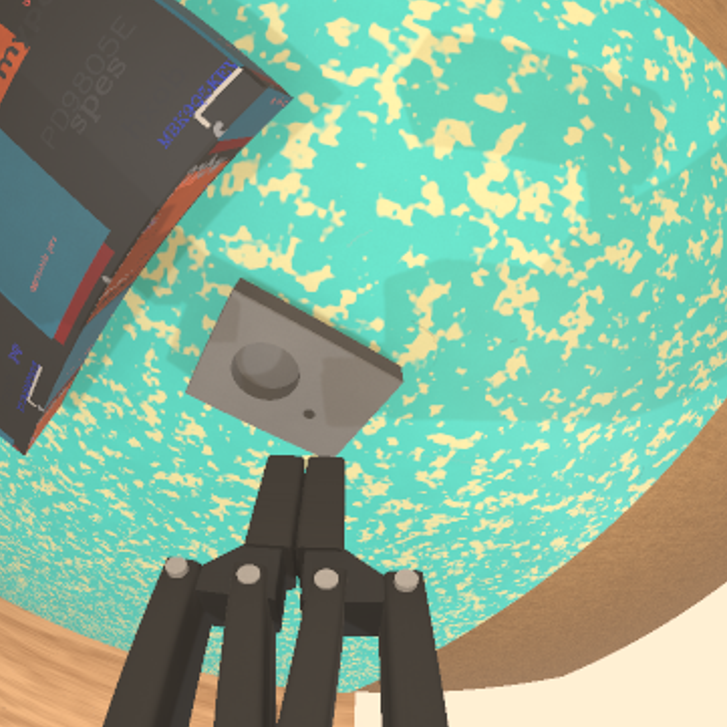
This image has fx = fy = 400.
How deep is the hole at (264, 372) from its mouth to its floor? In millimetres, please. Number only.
7

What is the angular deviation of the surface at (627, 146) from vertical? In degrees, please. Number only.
90

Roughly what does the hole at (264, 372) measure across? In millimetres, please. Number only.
24

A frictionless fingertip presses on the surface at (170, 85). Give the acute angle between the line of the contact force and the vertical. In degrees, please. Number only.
0

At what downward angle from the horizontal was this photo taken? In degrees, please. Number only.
56

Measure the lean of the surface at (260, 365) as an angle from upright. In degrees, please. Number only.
90

